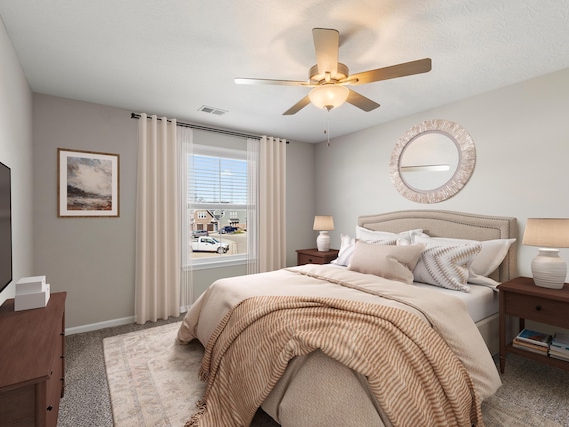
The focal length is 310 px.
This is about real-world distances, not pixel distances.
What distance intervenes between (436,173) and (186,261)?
3.12 m

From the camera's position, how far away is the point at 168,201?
367cm

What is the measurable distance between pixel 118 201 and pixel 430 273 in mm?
3270

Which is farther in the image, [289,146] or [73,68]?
[289,146]

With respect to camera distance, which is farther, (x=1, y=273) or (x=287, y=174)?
(x=287, y=174)

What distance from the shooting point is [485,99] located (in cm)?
297

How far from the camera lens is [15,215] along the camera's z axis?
7.40ft

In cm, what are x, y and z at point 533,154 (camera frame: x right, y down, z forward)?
(219, -52, 268)

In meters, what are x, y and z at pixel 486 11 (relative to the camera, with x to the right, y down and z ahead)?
(1.18, -1.18, 1.78)

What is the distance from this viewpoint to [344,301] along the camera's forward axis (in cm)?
188

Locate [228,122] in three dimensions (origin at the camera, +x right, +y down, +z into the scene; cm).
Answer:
(-71, -116, 394)

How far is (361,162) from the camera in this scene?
4.24 meters

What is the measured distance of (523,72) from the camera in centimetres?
253

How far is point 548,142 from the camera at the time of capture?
8.49 ft

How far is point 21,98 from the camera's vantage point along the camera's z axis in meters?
2.53

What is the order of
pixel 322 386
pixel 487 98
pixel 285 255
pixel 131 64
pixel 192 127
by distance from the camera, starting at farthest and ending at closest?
pixel 285 255
pixel 192 127
pixel 487 98
pixel 131 64
pixel 322 386

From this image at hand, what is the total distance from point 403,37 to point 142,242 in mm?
3182

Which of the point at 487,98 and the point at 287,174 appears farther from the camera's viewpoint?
the point at 287,174

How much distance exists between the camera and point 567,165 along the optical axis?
2486mm

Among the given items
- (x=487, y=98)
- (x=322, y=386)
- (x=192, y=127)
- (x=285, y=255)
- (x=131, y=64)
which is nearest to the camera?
(x=322, y=386)

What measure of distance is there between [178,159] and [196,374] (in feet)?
8.03

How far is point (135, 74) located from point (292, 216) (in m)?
2.89

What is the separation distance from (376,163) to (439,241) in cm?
137
